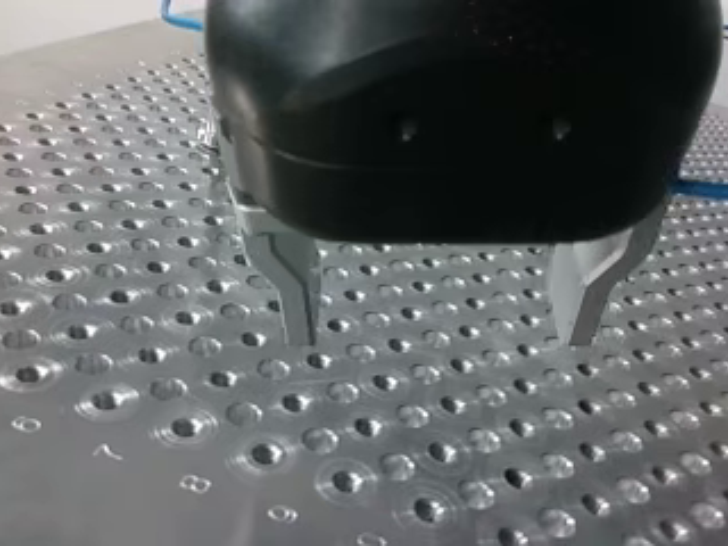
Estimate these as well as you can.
A string stretched from the surface at [7, 522] to the surface at [328, 271] would measure 5 inches.
A string stretched from the surface at [640, 499] to the surface at [269, 465] would measure 4 inches.
A string stretched from the surface at [726, 474] to the surface at [42, 89] would measure 13 inches.
